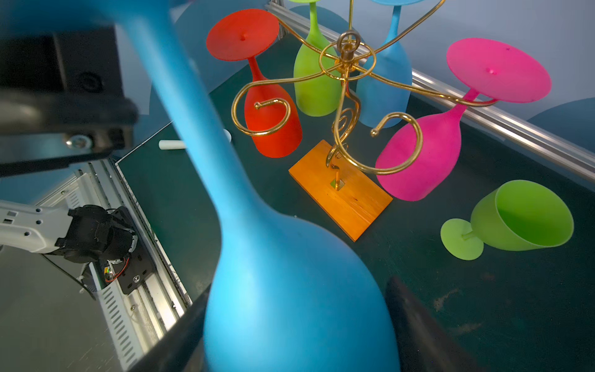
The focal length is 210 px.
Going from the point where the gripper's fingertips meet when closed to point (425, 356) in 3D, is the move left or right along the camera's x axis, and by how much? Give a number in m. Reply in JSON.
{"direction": "right", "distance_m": 0.040}

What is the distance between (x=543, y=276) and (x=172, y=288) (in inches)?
28.06

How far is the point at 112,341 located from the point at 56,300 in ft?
0.62

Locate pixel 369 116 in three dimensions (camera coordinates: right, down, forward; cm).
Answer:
(11.2, -8.2, 33.2)

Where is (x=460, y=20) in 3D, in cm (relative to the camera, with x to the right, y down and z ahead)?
(32.3, -28.2, 41.7)

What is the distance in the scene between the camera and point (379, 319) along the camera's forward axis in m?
0.07

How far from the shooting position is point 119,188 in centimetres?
57.4

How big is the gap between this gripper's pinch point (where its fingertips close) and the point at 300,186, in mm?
408

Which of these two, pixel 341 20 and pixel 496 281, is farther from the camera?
pixel 341 20

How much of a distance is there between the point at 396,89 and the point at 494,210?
0.20 metres

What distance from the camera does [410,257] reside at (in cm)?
41.1

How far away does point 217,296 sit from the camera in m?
0.07

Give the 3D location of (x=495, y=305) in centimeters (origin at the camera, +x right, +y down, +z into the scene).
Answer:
(34.0, 21.9, 36.2)

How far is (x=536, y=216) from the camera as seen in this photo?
0.30 metres

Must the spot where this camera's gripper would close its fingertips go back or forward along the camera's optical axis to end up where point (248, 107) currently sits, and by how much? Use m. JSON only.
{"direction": "forward", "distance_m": 0.187}

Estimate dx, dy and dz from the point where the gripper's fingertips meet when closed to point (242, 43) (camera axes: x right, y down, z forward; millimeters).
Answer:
(-57, -170, 115)

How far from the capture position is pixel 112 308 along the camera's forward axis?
0.44 m

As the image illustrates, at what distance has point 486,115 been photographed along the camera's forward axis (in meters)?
0.45

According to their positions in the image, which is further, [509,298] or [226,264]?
[509,298]

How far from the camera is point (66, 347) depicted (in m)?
0.42

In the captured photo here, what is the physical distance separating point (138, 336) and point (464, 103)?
24.57 inches

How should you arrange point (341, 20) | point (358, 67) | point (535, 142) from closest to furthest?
point (358, 67) → point (535, 142) → point (341, 20)

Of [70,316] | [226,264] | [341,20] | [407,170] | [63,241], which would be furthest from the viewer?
[341,20]

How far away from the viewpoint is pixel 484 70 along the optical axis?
17.2cm

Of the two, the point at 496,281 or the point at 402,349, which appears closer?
the point at 402,349

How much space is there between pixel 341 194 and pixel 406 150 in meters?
0.23

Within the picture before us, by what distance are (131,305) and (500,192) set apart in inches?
27.45
